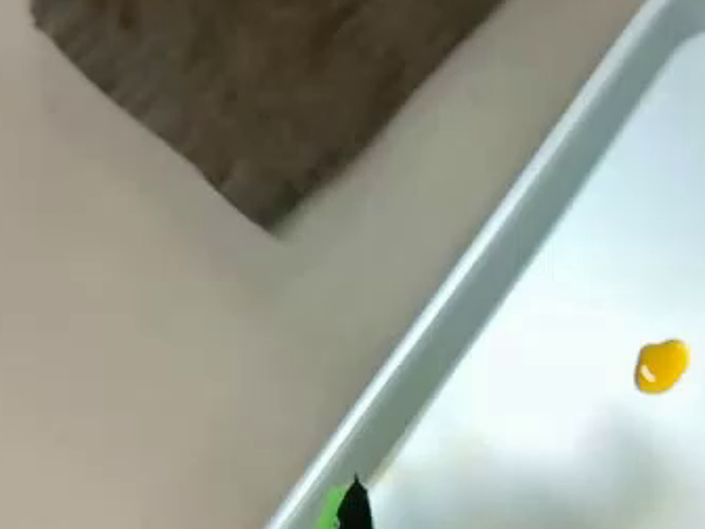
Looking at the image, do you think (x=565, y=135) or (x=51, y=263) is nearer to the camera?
(x=565, y=135)

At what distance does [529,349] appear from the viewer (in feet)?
0.79

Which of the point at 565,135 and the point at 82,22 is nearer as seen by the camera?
the point at 565,135

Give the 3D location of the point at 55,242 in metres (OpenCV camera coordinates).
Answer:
(-0.108, -0.008, 0.265)

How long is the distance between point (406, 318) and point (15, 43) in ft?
0.63

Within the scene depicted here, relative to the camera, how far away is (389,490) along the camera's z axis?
0.24 m

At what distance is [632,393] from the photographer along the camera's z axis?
0.23 metres

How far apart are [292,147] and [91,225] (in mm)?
81

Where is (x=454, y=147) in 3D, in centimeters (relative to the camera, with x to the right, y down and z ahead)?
(3.4, -3.9, 25.3)

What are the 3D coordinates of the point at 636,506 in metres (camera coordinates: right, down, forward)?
(0.090, 0.079, 0.227)

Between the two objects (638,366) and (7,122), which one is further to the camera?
(7,122)

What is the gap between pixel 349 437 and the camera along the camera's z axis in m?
0.22

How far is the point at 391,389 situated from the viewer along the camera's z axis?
0.22 m

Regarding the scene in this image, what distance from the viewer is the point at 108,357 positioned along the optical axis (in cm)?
25.5

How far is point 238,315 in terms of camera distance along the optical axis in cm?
25.2

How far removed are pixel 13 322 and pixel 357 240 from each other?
0.425 feet

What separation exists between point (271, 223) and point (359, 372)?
0.06 metres

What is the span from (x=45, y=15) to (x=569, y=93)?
0.20 metres

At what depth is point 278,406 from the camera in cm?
24.6

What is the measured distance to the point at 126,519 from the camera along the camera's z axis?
0.805 ft

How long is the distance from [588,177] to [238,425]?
0.466 ft
